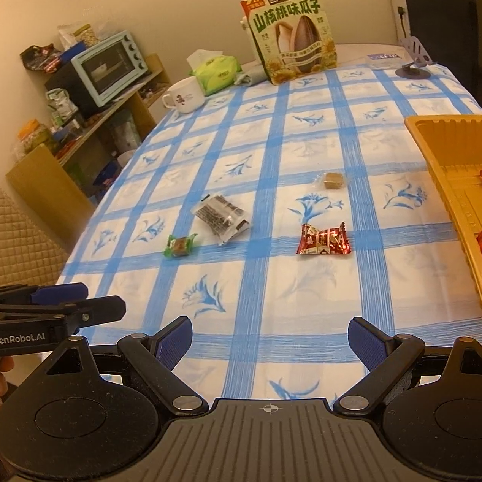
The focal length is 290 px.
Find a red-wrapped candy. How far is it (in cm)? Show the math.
Pixel: (331, 241)
Edge pixels: (300, 238), (347, 238)
Apparent size = 347 - 300 = 47 px
True size: about 4.9 cm
Depth = focal length * true size / apparent size = 290 * 4.9 / 47 = 30.2 cm
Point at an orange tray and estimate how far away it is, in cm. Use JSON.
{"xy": [457, 146], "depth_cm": 29.0}
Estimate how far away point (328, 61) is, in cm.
60.8
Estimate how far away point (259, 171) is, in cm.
41.1
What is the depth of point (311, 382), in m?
0.218
